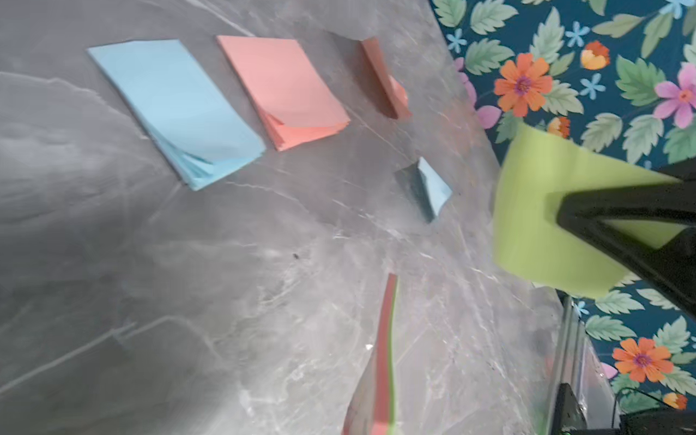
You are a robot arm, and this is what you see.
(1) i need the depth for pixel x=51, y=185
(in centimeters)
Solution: It's roughly 16.0 cm from the lens.
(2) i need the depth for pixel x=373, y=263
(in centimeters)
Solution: It's roughly 28.0 cm from the lens.
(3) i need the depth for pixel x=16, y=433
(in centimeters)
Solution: It's roughly 12.2 cm from the lens.
